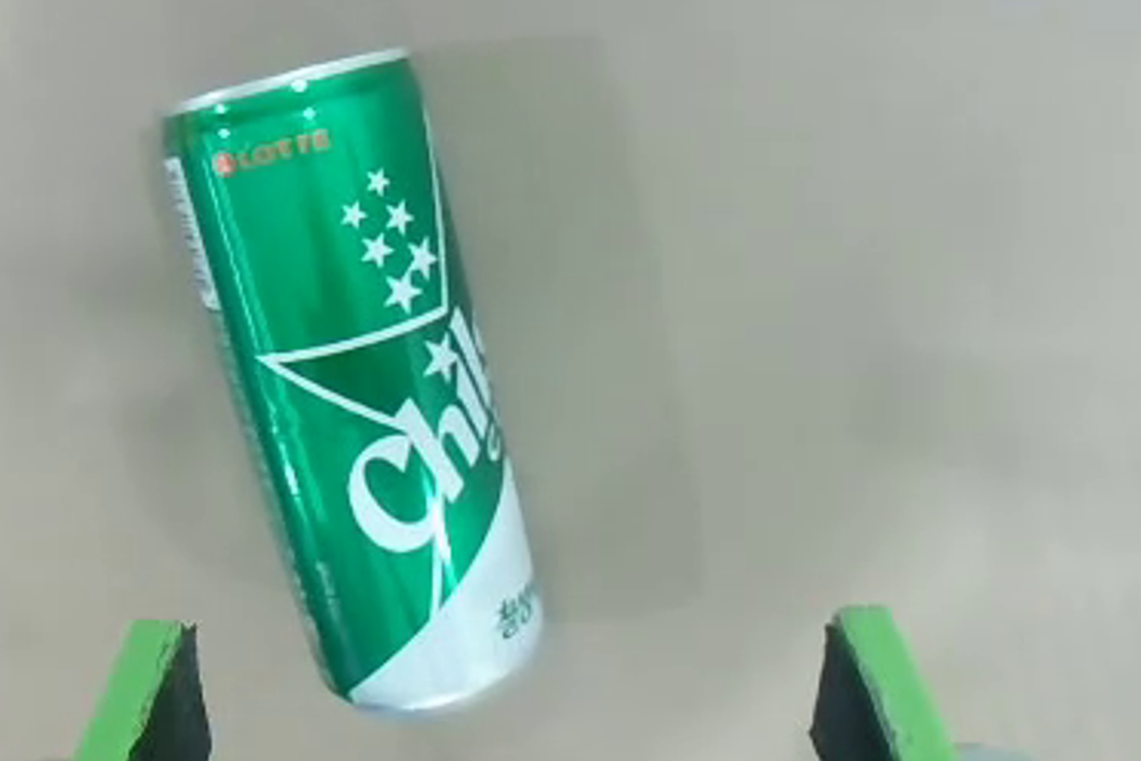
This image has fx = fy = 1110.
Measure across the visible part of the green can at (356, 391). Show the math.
Real size ≈ 4.9 cm
Edges: (243, 420), (484, 360)
Apparent size = √((484 − 243)² + (420 − 360)²) = 248 px
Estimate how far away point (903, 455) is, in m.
0.246
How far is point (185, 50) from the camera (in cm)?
23.4
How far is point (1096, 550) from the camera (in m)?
0.248
